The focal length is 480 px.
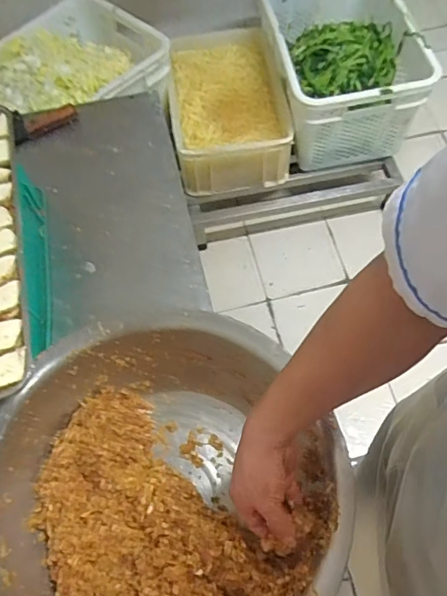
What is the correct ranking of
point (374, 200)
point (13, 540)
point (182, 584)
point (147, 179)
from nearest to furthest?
point (182, 584) → point (13, 540) → point (147, 179) → point (374, 200)

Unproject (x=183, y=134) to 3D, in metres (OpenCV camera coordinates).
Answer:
(-0.128, -0.529, 1.651)

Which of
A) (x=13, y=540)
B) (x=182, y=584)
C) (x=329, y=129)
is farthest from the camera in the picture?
(x=329, y=129)

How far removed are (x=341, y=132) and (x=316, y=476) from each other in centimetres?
129.8

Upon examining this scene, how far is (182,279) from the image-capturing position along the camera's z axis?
2.911 feet

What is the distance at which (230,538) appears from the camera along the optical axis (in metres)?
0.591

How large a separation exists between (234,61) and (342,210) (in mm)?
662

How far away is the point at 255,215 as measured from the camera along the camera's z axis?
1.787 metres

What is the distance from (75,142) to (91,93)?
64.7 centimetres

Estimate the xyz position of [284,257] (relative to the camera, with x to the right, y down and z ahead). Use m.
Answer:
(0.226, -0.142, 1.793)

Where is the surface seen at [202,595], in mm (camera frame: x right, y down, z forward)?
(-25, 354, 545)

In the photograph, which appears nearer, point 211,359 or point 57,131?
point 211,359

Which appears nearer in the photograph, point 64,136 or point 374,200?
point 64,136

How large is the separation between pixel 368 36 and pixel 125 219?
1.265 m

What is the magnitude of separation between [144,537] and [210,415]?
0.213 m

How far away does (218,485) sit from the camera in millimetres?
702

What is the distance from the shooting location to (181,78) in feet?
5.890

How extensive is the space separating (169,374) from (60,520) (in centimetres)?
25.3

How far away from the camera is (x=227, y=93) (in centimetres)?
177.9

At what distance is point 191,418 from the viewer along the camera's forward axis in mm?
756

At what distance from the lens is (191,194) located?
1.722 metres

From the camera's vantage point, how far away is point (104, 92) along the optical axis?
1.621 m

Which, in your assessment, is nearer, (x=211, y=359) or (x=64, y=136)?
(x=211, y=359)
